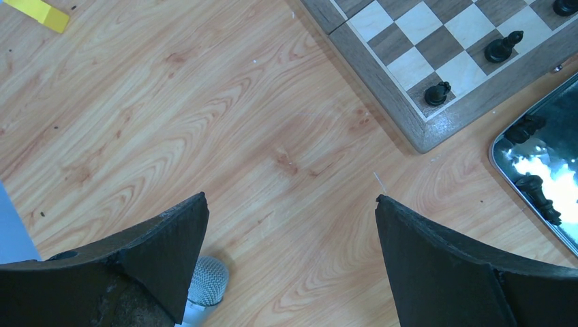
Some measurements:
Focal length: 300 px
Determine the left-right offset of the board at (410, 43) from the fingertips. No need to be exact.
4 inches to the right
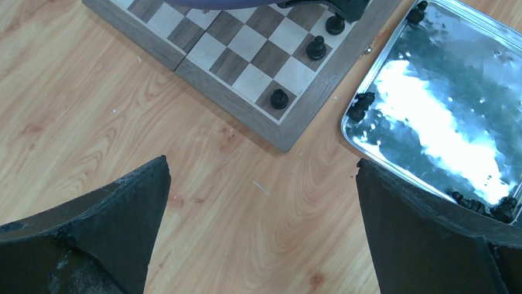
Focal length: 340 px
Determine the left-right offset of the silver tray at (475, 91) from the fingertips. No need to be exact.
8 inches to the right
